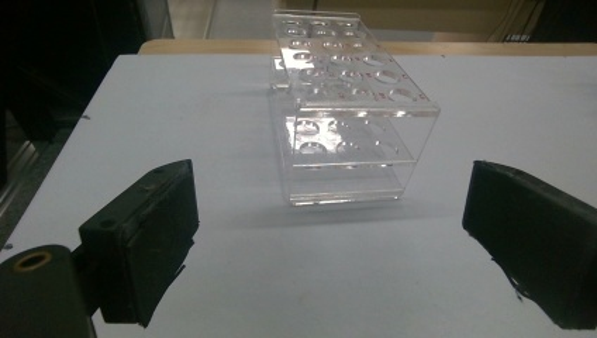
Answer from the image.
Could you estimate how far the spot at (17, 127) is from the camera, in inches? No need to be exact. 47 in.
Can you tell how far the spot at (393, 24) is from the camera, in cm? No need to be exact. 149 cm.
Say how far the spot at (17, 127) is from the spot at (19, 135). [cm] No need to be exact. 4 cm.
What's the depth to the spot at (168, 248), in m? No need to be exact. 0.07 m.
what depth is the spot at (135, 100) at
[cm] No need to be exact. 28 cm.
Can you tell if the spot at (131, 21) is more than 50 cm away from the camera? Yes.
